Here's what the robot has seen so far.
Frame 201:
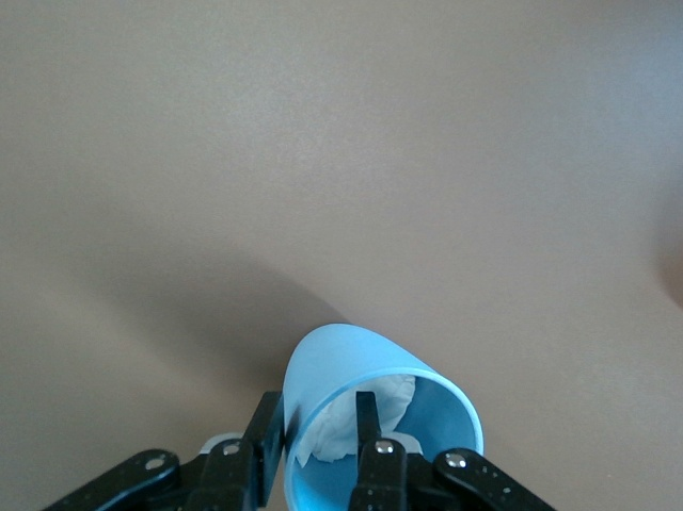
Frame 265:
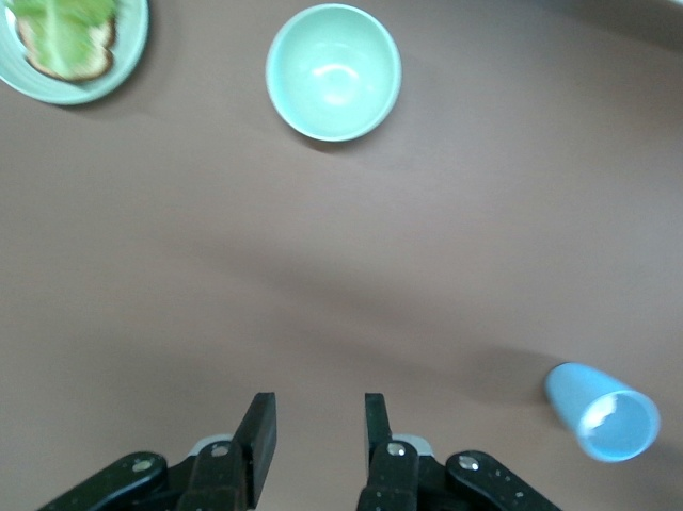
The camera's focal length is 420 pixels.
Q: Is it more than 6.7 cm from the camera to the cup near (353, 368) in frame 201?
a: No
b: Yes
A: b: Yes
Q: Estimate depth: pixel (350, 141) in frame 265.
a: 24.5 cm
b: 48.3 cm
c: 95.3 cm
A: b: 48.3 cm
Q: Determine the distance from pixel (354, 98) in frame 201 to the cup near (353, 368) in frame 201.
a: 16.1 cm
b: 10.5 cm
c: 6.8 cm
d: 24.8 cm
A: a: 16.1 cm
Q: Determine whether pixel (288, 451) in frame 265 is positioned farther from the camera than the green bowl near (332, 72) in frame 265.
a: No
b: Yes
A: b: Yes
